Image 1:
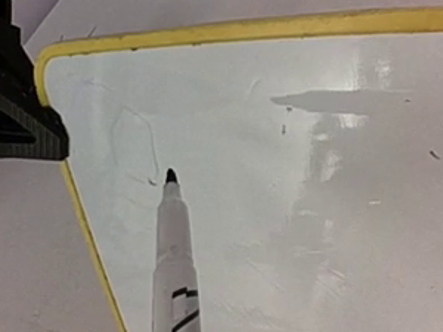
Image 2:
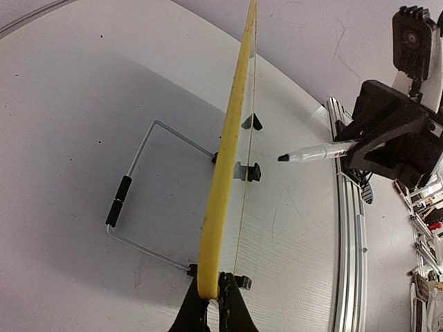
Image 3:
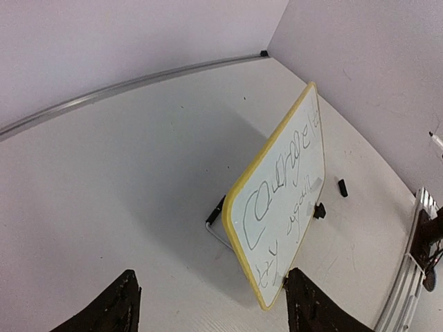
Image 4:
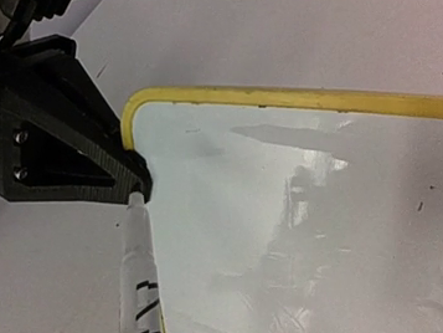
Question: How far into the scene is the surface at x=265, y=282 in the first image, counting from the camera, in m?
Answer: 0.190 m

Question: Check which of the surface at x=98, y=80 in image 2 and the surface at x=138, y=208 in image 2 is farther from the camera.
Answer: the surface at x=98, y=80 in image 2

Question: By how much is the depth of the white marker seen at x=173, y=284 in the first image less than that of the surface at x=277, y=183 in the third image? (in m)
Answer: 0.128 m

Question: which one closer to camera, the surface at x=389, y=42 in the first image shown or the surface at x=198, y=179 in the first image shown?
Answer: the surface at x=389, y=42 in the first image shown

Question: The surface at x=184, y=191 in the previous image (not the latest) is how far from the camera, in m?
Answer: 0.374 m

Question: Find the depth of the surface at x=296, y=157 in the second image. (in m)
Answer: 0.123 m

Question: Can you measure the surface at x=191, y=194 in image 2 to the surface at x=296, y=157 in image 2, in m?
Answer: 0.185 m

